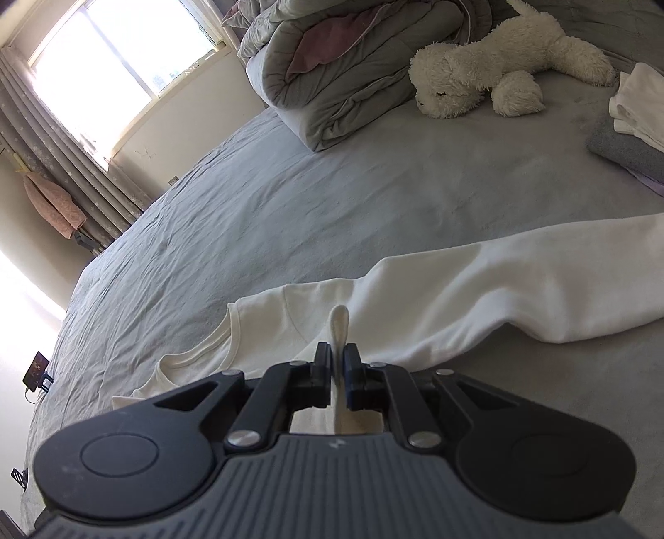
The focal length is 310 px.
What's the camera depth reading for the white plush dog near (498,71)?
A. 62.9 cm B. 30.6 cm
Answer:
B.
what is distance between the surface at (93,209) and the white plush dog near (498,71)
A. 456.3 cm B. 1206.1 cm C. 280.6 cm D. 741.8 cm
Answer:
C.
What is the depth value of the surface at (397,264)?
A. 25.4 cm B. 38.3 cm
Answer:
A.
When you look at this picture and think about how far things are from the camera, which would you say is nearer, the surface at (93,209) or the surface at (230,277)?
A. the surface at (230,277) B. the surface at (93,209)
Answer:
A.
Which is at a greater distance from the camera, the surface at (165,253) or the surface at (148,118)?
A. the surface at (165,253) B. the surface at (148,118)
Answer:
B.
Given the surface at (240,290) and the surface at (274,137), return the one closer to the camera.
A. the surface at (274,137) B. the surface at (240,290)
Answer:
B.
